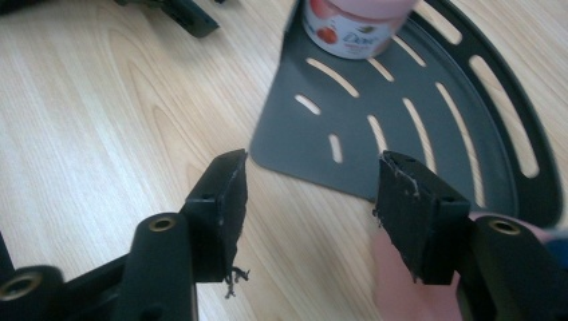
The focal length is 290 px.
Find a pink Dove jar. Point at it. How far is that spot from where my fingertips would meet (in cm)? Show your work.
Where the fingertips would meet: pixel (306, 176), depth ≈ 11.2 cm
Pink Dove jar: pixel (351, 27), depth ≈ 23.0 cm
Forward = object depth − fingertip depth = 23.0 − 11.2 = 11.8 cm
Right of the fingertips ≈ 4.5 cm
Down from the fingertips ≈ -11.2 cm
Distance = √(forward² + right² + down²) = √(11.8² + 4.5² + (-11.2)²) = 16.9 cm
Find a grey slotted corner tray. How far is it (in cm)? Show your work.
Location: (291, 145)
Edges: (274, 79), (536, 119)
Size in pixels = √((536 − 274)² + (119 − 79)²) = 265 px
Real size ≈ 20.8 cm
Distance from the camera = focal length × real size ÷ size in pixels = 290 × 20.8 ÷ 265 = 22.8 cm
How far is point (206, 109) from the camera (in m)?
0.24
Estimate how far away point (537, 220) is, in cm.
20.7
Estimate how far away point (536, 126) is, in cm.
21.9
